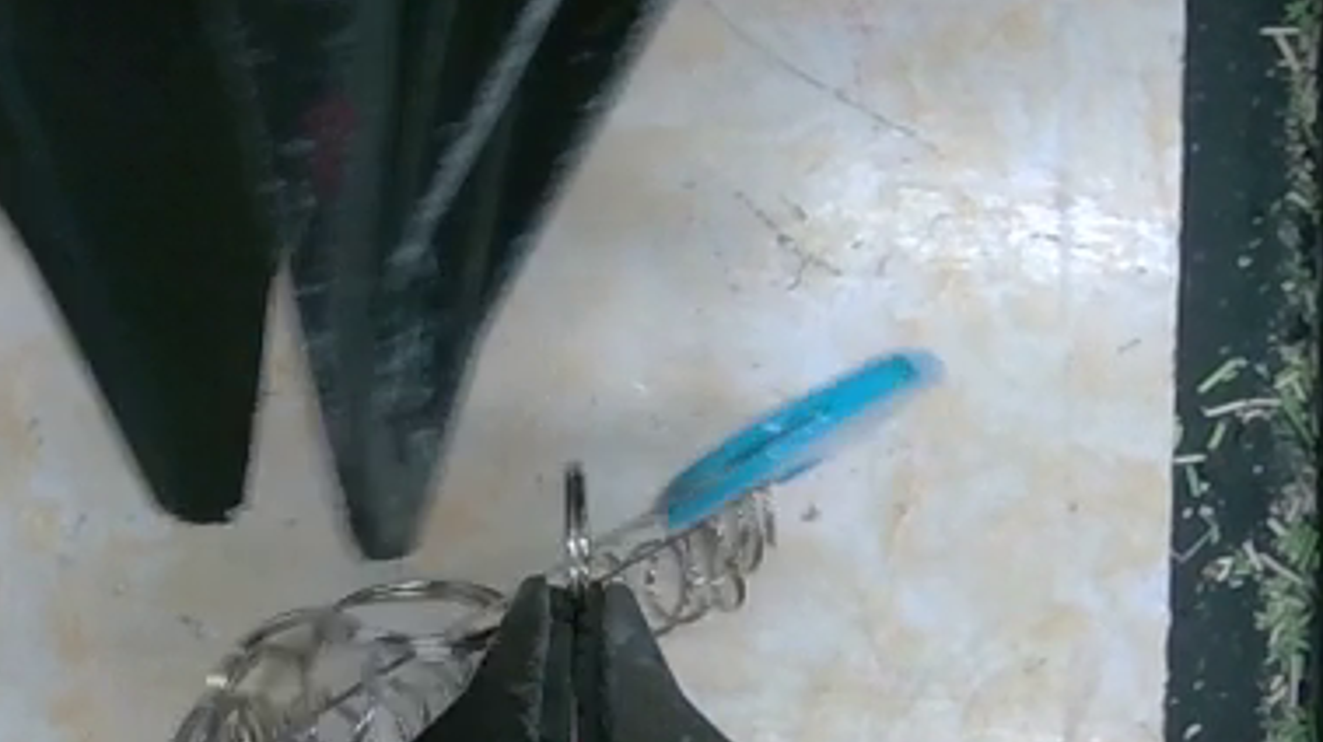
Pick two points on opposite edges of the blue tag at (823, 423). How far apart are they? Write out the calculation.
Actual size ≈ 7.7 cm
Edge pixels: (656, 510), (939, 364)
Size in pixels = √((939 - 656)² + (510 - 364)²) = 318 px
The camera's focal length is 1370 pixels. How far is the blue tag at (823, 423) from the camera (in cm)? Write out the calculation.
Depth = focal length × actual size / size in pixels = 1370 × 7.7 / 318 = 33.2 cm
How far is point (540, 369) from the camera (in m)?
0.332
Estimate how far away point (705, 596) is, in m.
0.324
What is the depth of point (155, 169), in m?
0.147
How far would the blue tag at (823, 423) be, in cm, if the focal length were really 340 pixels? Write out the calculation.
Depth = focal length × actual size / size in pixels = 340 × 7.7 / 318 = 8.2 cm
